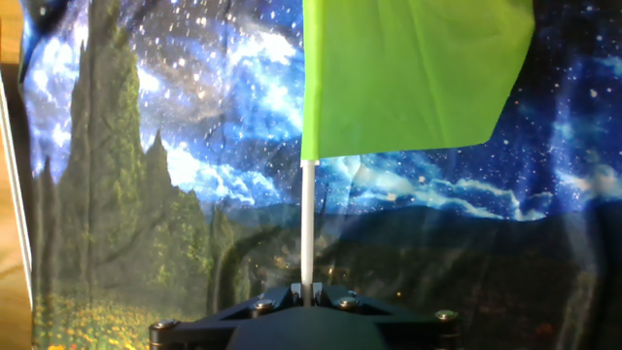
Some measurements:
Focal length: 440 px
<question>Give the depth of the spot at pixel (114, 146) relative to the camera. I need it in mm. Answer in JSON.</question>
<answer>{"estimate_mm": 696}</answer>
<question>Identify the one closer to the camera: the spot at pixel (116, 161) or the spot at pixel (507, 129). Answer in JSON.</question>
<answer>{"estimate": "spot at pixel (507, 129)"}</answer>
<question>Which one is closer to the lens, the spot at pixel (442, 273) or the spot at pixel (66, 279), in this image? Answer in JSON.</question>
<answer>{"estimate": "spot at pixel (442, 273)"}</answer>
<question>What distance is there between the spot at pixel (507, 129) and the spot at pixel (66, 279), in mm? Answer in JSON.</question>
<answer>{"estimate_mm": 741}</answer>
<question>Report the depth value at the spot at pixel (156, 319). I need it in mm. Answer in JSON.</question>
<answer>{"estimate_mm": 737}</answer>
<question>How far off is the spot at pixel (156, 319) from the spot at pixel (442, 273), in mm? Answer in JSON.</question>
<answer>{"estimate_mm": 470}</answer>
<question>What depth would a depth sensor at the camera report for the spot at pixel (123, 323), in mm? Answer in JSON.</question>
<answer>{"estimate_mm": 750}</answer>
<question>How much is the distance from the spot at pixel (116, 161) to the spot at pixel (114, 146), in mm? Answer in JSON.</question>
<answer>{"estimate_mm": 25}</answer>
